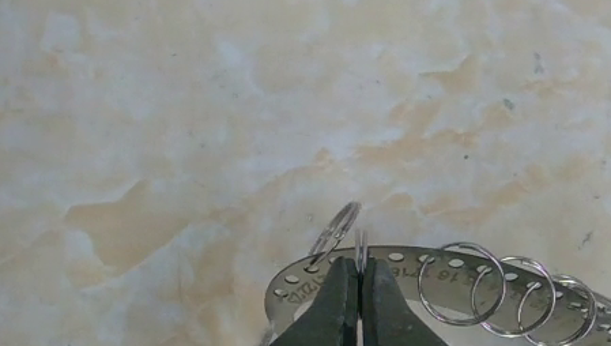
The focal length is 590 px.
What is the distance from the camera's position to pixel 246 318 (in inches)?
8.77

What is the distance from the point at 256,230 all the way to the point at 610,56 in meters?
0.18

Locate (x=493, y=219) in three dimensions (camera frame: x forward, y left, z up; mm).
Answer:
(243, -80, -20)

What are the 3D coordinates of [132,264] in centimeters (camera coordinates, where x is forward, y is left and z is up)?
(22.2, 6.3, -3.4)

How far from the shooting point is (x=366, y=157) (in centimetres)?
24.2

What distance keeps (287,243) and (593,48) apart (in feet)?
0.56

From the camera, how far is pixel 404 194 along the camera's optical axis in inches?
9.48

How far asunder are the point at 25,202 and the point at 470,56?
0.19 m

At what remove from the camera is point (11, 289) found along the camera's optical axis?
0.22m

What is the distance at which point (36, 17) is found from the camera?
238mm

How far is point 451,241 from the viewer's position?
0.24 meters

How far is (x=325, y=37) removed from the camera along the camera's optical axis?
0.25 metres

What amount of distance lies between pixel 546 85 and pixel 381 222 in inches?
4.00

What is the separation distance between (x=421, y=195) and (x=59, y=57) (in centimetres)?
15.2

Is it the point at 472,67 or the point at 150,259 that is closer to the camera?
the point at 150,259

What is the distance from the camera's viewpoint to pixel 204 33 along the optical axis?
0.804 feet

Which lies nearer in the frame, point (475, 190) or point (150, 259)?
point (150, 259)

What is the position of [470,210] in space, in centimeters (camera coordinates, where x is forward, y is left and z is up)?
(24.3, -7.0, -1.6)

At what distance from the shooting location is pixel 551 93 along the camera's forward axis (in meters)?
0.26

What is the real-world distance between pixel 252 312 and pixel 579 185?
152 mm
